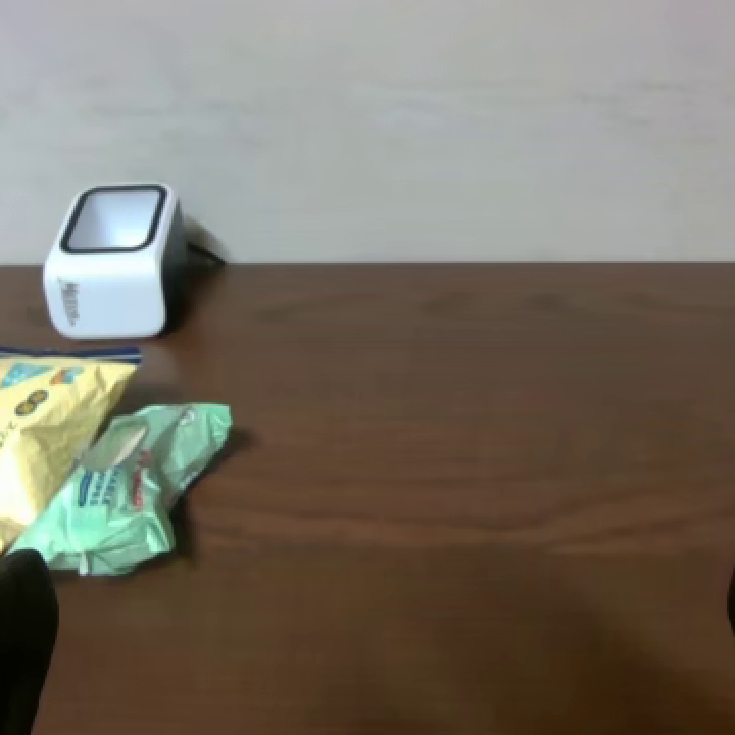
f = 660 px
If each object's y is its pixel distance from the top edge of the image, which is farther from zero, the teal packet at pixel 103,527 or the white barcode scanner?
the teal packet
Which vertical edge of the picture, right or left, is nearest to the white barcode scanner?
left
Would the teal packet at pixel 103,527 need a longer hook than the white barcode scanner to pull it in to the camera?
no
If a level laser beam moves upward across the image from its bottom, which of the white barcode scanner or the teal packet at pixel 103,527 does it cross first?
the teal packet
